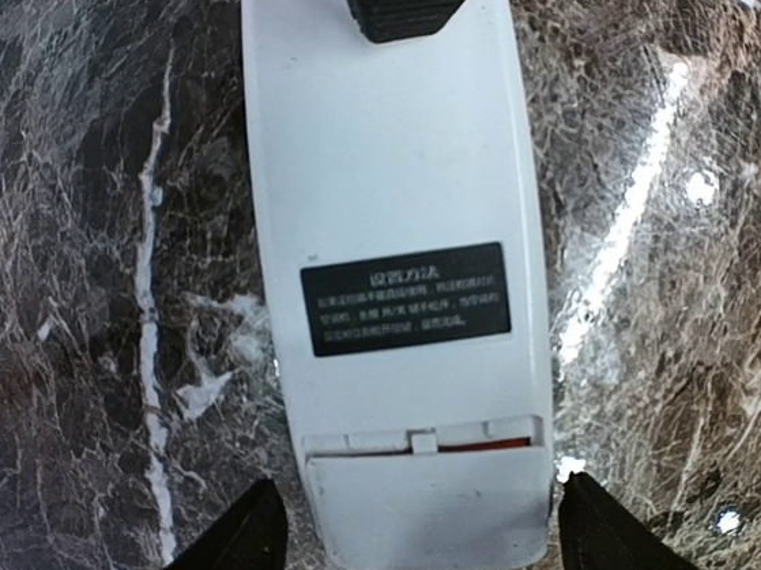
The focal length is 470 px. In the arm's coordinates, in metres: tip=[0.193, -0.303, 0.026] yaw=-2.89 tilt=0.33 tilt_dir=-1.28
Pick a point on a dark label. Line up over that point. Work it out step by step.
Dark label: pixel (432, 297)
Where the gripper would land: (424, 502)
Error right in the picture ≈ 0.002 m
Error up in the picture ≈ 0.047 m
Picture right, in the arm's axes = (cos(yaw), sin(yaw)) = (cos(-2.89), sin(-2.89)) = (-0.969, -0.249)
Picture up, in the arm's axes = (-sin(yaw), cos(yaw)) = (0.249, -0.969)
Move = error right * picture right + error up * picture up = 0.002 * (-0.969, -0.249) + 0.047 * (0.249, -0.969) = (0.010, -0.046) m
Target = tip + move = (0.193, -0.303) + (0.010, -0.046) = (0.203, -0.349) m
Length of the move = sqrt(0.010^2 + (-0.046)^2) = 0.047 m
Lined up before moving (within 0.02 m)? 0.047 >= 0.02, so no
